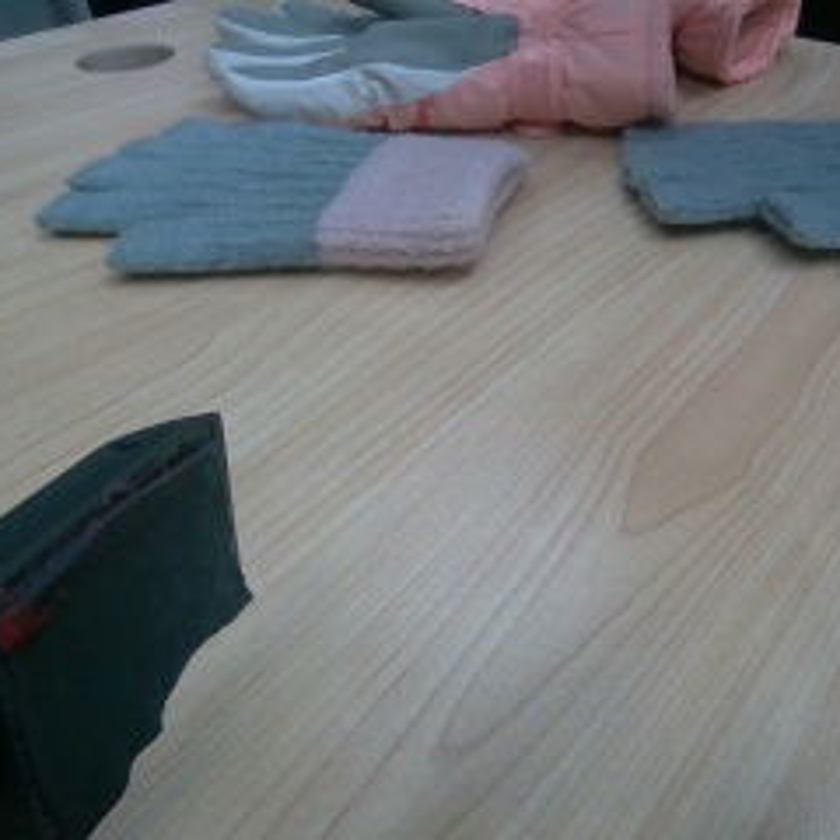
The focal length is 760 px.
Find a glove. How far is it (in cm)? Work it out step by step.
Location: (225, 197)
Endpoints: (57, 196), (509, 196)
Span in pixels = 509 - 57 = 452 px
Real span: about 15.8 cm
Distance from the camera = focal length * real span / span in pixels = 760 * 15.8 / 452 = 26.6 cm
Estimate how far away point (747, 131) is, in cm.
30.5
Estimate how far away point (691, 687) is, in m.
0.135
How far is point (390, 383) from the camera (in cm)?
19.9
